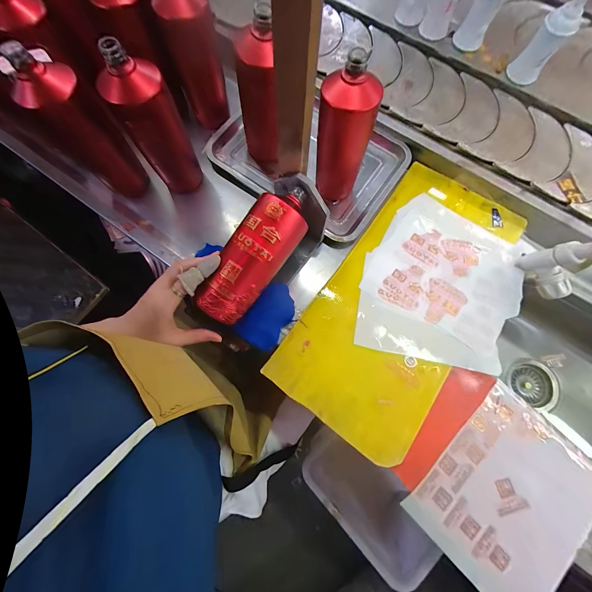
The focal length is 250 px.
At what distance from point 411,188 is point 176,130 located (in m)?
0.442

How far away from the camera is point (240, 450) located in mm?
382

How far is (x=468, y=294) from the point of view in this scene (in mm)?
437

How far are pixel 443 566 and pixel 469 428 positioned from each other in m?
0.832

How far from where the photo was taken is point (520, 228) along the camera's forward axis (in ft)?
1.561

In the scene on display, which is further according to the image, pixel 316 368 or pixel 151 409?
pixel 316 368

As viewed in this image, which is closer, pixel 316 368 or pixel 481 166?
pixel 316 368

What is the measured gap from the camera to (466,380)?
0.400 m

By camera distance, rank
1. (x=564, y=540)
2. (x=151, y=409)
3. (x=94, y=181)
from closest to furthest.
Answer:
(x=151, y=409), (x=564, y=540), (x=94, y=181)

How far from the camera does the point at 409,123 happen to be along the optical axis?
51.0cm

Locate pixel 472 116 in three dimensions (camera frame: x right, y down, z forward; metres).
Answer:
(0.369, -0.375, 0.528)

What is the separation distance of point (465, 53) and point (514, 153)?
0.832 ft

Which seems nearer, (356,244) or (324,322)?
(324,322)

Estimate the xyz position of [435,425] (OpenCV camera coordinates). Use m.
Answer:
(0.211, 0.196, 0.381)

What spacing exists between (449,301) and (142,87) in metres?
0.548

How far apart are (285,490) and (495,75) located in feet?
4.675

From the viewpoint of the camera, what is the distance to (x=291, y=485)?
40.52 inches

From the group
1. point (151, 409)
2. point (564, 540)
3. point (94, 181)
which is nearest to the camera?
point (151, 409)

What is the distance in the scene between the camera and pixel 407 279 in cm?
44.8

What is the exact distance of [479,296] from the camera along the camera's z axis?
43.3 cm

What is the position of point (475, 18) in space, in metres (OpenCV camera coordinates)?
(0.372, -0.577, 0.524)

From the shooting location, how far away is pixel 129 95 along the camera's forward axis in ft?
1.048

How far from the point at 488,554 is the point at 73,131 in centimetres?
83.9
